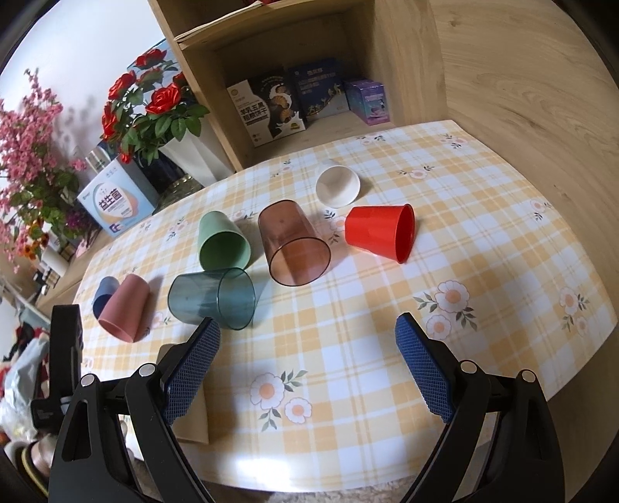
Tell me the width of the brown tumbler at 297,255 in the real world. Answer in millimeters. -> 59 mm
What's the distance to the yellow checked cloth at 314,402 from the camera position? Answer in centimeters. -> 19.2 cm
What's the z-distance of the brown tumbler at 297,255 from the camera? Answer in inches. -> 10.1 in
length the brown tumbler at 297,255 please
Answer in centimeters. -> 10.7 cm
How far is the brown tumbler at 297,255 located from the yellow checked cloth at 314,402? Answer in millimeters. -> 151 mm
